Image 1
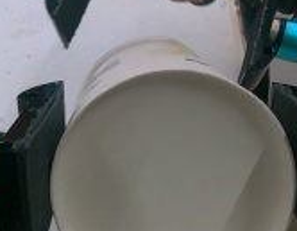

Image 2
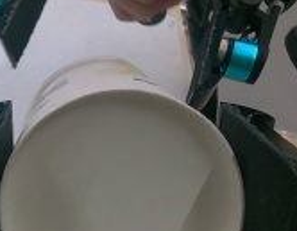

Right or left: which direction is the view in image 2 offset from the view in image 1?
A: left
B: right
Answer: B
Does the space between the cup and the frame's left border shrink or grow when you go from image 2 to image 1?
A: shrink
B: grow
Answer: B
